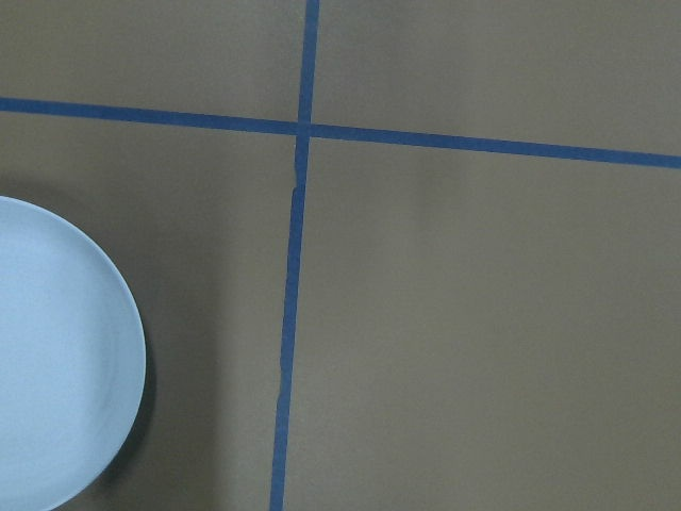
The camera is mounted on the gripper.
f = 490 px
I'd like the distance from the camera to point 353,195. Tell me briefly.
Answer:
Roughly 37.7 cm from the viewpoint.
What depth does the camera see point 526,228 at? Answer in a sentence.
Answer:
The camera is 38.8 cm from point 526,228.
How far into the scene is point 94,144, counting from the camera? Tell me briefly.
Answer:
Approximately 36.2 cm.
Compute the depth of point 475,247 in camera coordinates. Tell me briefly.
Answer:
About 38.5 cm from the camera.
So how far away from us is point 659,488 in this picture? Tell me briefly.
Answer:
40.0 cm from the camera.
What's the depth of point 258,143 in this frame? Tell me briefly.
Answer:
Maybe 37.1 cm.
